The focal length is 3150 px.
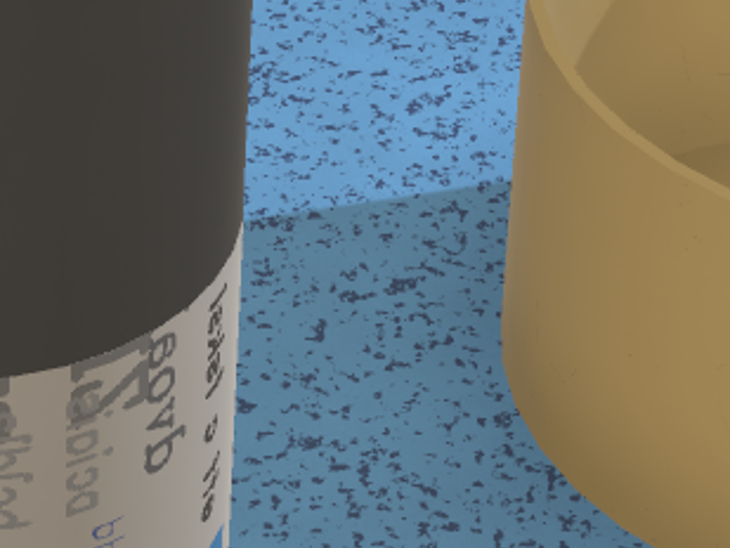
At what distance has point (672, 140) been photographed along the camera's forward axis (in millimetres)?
756

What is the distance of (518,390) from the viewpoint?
0.686 meters

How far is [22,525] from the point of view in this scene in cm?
47.0

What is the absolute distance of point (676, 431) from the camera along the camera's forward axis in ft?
2.086

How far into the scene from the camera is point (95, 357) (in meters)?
0.456
